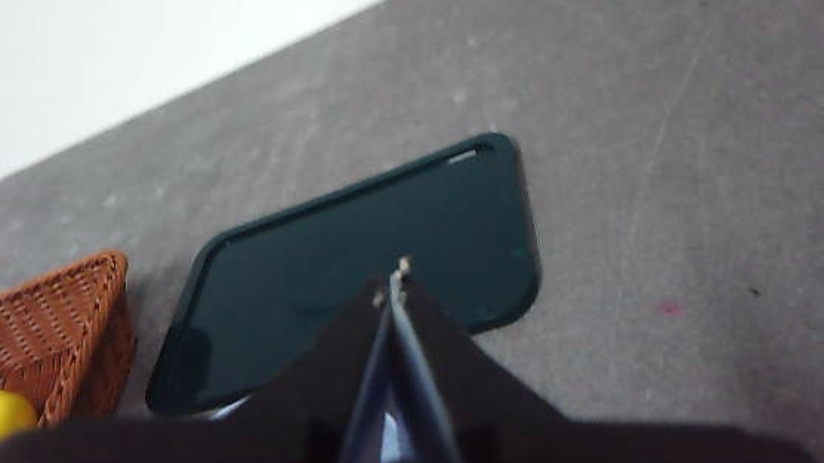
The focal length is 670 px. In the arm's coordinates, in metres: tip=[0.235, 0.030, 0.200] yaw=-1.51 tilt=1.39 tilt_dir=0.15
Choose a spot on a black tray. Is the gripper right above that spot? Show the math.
Black tray: pixel (351, 269)
Where the gripper would land: below the image
Offset right in the image: about -0.111 m
Offset up in the image: about 0.241 m
Image right, in the arm's axes = (cos(yaw), sin(yaw)) = (cos(-1.51), sin(-1.51)) = (0.061, -0.998)
Image up, in the arm's axes = (-sin(yaw), cos(yaw)) = (0.998, 0.061)
Move = offset right * image right + offset up * image up = -0.111 * (0.061, -0.998) + 0.241 * (0.998, 0.061) = (0.234, 0.125) m
Target = tip + move = (0.235, 0.030) + (0.234, 0.125) = (0.469, 0.155) m
Length of the move = sqrt(0.234^2 + 0.125^2) = 0.265 m
Lined up (within 0.02 m)? 0.265 >= 0.02, so no
